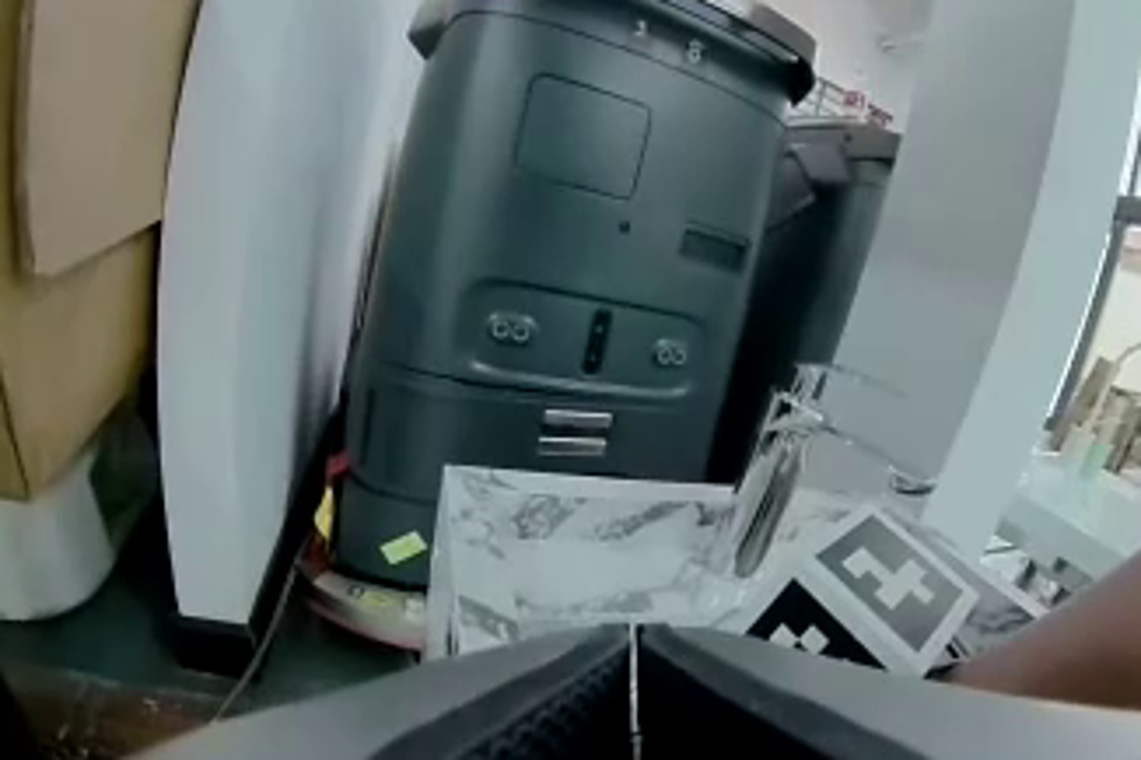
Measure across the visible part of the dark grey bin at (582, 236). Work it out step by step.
True size ≈ 53.3 cm
Opposite edges: (378, 235), (749, 306)
Size in pixels = √((749 − 378)² + (306 − 235)²) = 378 px
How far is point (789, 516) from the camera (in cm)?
46.2
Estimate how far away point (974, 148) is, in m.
0.563
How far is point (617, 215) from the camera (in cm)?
65.7
